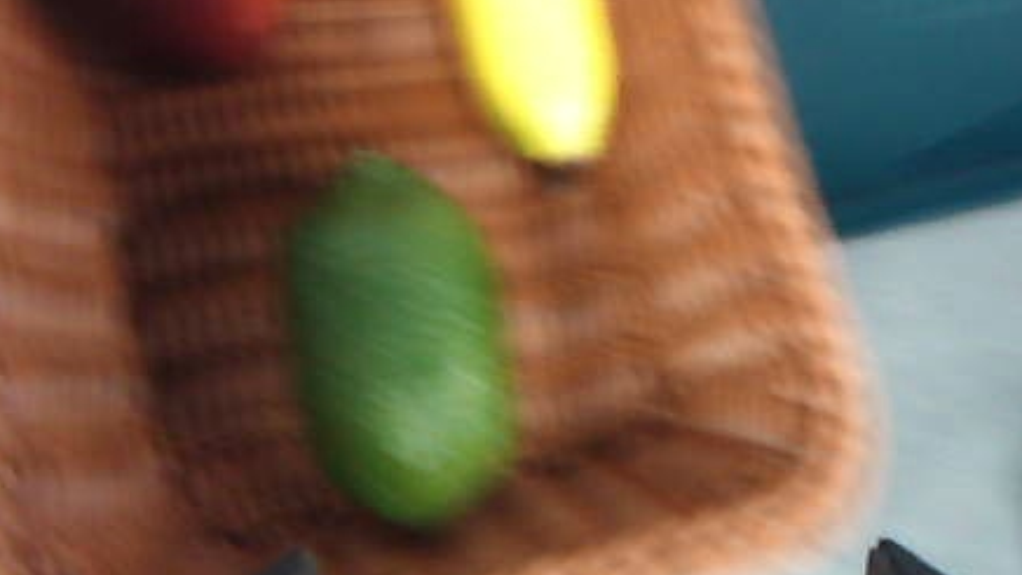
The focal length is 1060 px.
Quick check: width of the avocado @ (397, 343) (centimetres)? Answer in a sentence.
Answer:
Measured across, the avocado @ (397, 343) comes to 4.8 centimetres.
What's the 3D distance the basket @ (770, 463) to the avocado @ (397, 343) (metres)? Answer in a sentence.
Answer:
In the real scene, the basket @ (770, 463) and the avocado @ (397, 343) are separated by 0.094 metres, point to point.
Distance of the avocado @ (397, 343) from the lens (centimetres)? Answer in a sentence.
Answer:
Looking through the camera, the avocado @ (397, 343) is about 23.1 centimetres away.
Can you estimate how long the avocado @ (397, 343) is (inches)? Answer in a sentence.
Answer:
The longest side of the avocado @ (397, 343) is approximately 3.5 inches.
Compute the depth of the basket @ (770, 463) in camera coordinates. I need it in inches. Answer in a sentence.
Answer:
The camera sees the basket @ (770, 463) at a depth of 10.1 inches.
